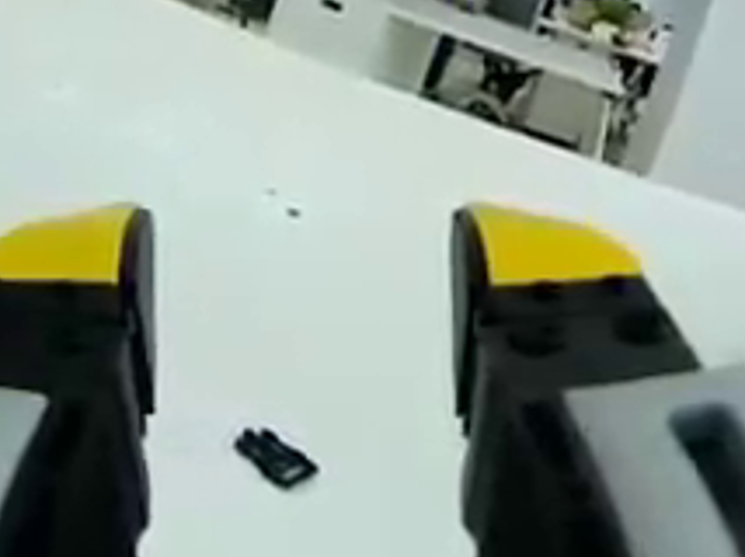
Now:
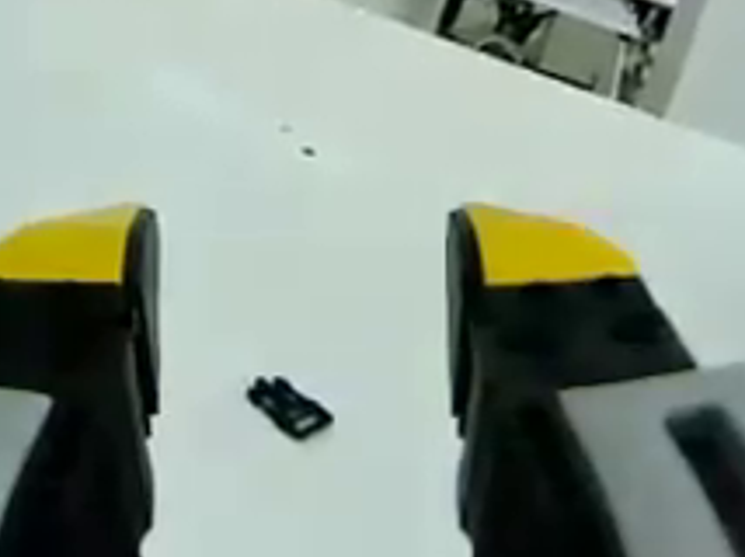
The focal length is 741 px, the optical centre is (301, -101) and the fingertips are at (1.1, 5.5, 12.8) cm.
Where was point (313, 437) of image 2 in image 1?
[299, 486]
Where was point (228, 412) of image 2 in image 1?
[216, 460]
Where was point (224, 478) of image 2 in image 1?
[215, 519]
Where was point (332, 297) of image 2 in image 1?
[322, 346]
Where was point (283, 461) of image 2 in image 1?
[271, 507]
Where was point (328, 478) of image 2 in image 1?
[318, 521]
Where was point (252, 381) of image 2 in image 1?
[239, 432]
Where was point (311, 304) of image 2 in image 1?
[301, 354]
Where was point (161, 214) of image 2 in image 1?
[157, 214]
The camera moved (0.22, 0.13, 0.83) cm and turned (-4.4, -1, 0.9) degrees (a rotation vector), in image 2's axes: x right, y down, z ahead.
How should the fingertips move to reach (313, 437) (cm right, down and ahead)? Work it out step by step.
Match in image 1: (299, 486)
Lens distortion: too large to triangulate
Depth: about 22.1 cm
Right of the camera: about 0.5 cm
Down from the camera: about 19.9 cm
From the fingertips = (right, down, depth) - fingertips = (0.5, 19.9, 22.1) - (1.1, 5.5, 12.8) = (-0.6, 14.4, 9.3) cm
If I closed now, would that point be between the fingertips? no
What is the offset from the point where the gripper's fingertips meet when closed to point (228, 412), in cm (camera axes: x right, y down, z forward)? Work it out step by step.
Match in image 1: (216, 460)
Lens distortion: too large to triangulate
Depth: about 22.3 cm
Right of the camera: about -2.7 cm
Down from the camera: about 18.8 cm
From the fingertips = (right, down, depth) - fingertips = (-2.7, 18.8, 22.3) - (1.1, 5.5, 12.8) = (-3.8, 13.3, 9.5) cm
If I closed now, would that point be between the fingertips? no
